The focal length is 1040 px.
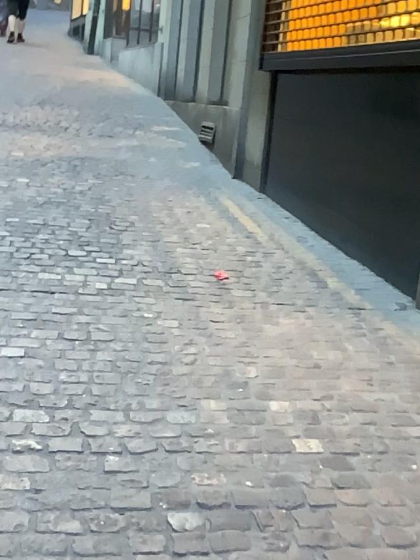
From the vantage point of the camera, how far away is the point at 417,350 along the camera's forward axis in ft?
12.7

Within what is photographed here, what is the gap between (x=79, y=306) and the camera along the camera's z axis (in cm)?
401

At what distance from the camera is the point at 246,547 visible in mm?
2316

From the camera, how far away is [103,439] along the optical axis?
283 cm

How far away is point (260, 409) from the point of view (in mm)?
3151

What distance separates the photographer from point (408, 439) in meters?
3.02

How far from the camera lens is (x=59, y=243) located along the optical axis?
4.97 meters

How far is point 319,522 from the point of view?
246 cm

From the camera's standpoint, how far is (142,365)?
3.44 metres
